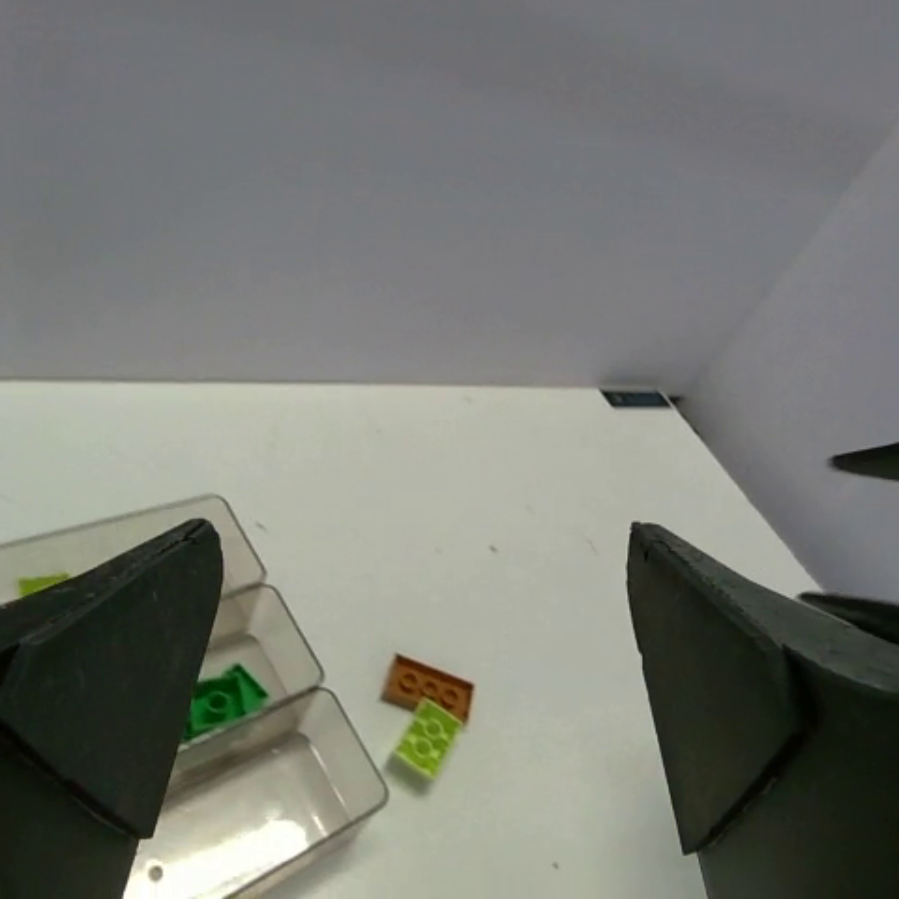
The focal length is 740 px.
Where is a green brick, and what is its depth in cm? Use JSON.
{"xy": [426, 744], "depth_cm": 48.7}
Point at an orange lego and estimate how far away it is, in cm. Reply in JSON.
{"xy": [412, 682], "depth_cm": 52.8}
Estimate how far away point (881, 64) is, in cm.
70.6
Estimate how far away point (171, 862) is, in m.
0.40
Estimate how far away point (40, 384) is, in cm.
59.8
